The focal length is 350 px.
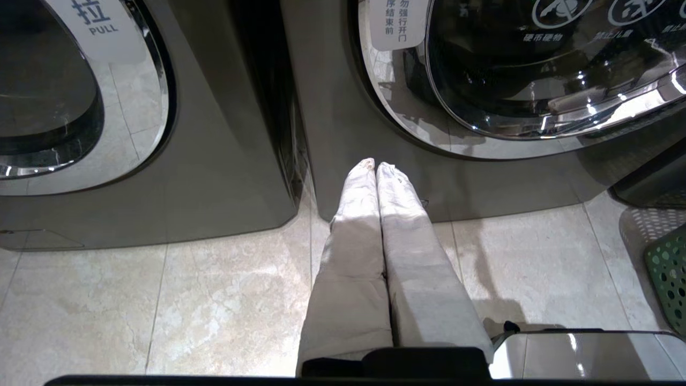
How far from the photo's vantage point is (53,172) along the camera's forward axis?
1.576 feet

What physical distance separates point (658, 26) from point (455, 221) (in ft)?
1.736

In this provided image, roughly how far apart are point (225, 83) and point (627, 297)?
3.004 ft

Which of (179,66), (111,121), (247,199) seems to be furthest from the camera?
(247,199)

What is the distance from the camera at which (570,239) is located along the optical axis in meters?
0.818

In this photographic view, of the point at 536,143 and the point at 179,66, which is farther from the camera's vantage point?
the point at 536,143

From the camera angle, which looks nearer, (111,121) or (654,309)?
(111,121)

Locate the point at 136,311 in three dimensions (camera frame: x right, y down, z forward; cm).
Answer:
(-45.1, 25.5, 76.5)

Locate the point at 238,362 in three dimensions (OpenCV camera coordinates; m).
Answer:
(-0.213, 0.343, 0.717)

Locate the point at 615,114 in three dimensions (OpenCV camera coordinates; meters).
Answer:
(0.373, -0.110, 0.471)

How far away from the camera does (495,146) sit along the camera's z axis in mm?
521

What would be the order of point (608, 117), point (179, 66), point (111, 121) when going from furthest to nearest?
point (608, 117) → point (111, 121) → point (179, 66)

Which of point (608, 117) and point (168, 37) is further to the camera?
point (608, 117)

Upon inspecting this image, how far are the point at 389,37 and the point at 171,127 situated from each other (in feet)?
0.992

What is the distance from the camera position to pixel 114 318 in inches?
29.90

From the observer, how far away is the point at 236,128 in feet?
1.622

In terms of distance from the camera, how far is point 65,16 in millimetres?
307

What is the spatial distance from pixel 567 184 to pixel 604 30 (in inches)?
16.41

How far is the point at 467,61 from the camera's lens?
1.276 ft

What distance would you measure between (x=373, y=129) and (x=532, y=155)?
268 millimetres

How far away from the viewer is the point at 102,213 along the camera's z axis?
2.111 ft

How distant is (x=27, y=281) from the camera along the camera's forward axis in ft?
2.605

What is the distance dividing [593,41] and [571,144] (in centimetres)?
19.9
